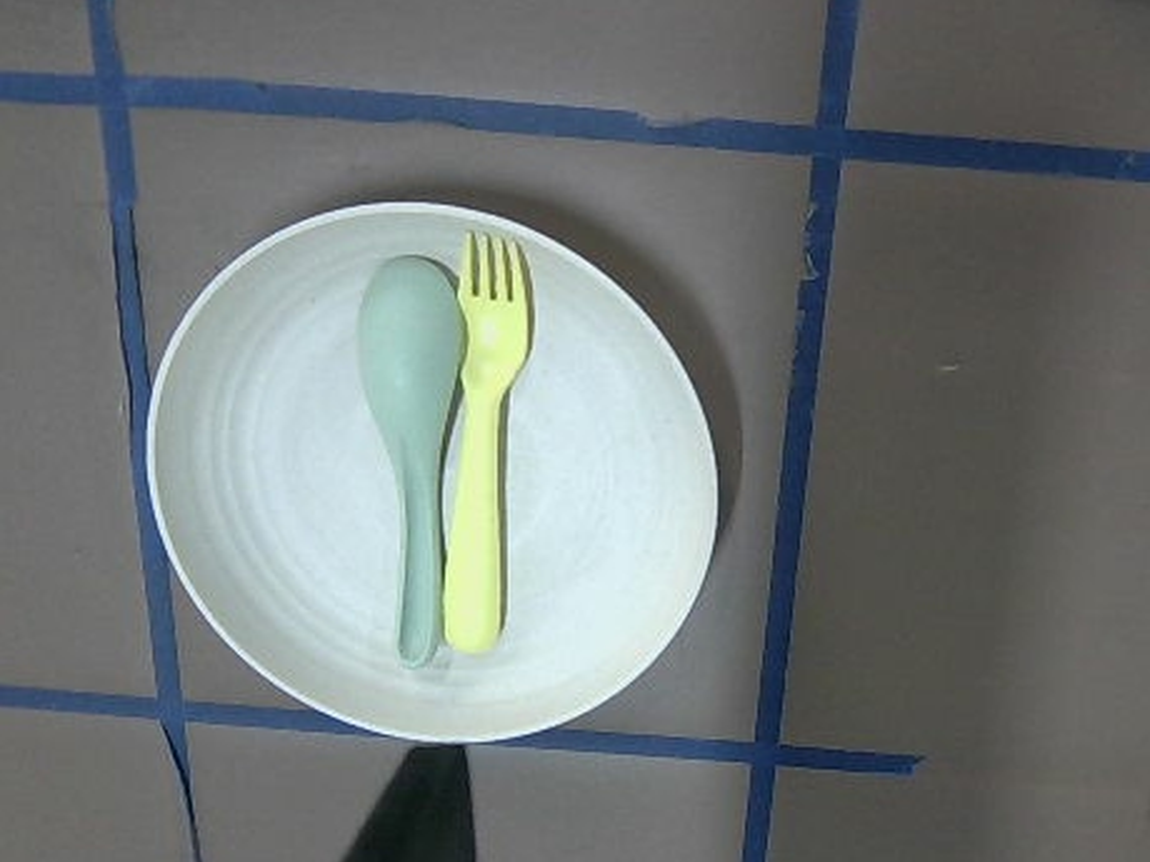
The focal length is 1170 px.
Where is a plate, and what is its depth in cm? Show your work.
Position in the image: (273, 490)
Endpoints: (148, 472), (713, 472)
Apparent size = 713 − 148 = 565 px
Physical size ≈ 19.7 cm
Distance from the camera = focal length × physical size ÷ apparent size = 1170 × 19.7 ÷ 565 = 40.8 cm
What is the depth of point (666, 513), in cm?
43.0
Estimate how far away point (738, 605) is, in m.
0.452
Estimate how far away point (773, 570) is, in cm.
44.7
